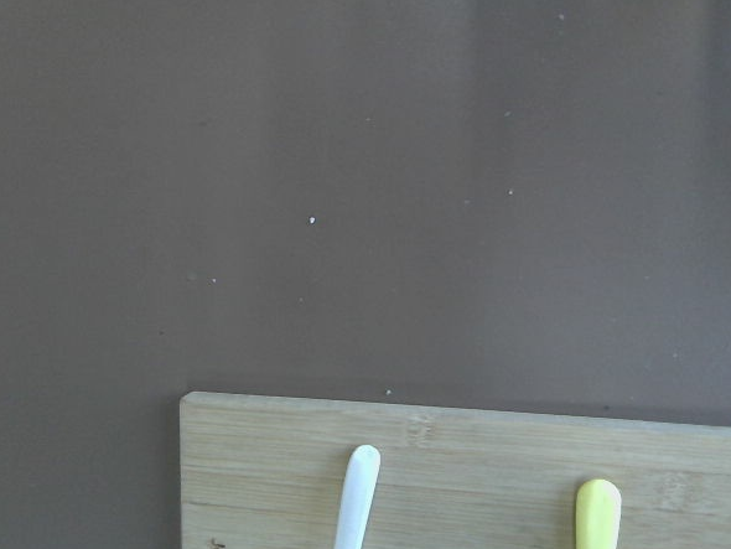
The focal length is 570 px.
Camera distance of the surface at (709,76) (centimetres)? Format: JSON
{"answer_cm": 29.4}

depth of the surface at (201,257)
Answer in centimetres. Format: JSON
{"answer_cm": 35.2}

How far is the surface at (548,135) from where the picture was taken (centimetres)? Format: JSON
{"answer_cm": 31.0}

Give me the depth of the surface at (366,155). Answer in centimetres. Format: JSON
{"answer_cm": 32.9}

